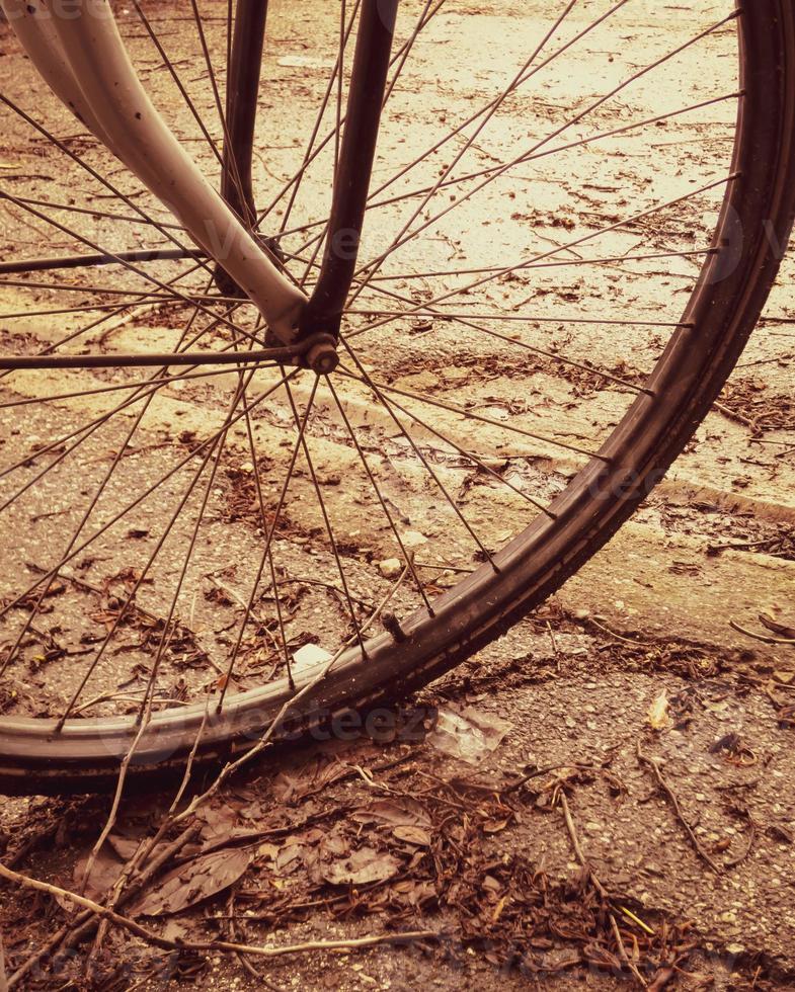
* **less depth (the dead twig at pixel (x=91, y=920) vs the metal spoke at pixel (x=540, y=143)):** The dead twig.
